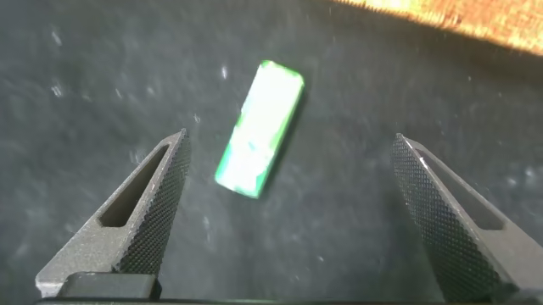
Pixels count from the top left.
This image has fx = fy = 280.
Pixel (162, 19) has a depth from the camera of nineteen centimetres.
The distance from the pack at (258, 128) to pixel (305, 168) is four centimetres.
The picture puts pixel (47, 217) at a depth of nineteen centimetres.
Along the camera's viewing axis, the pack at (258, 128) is seventeen centimetres out.
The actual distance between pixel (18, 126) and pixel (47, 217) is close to seven centimetres.
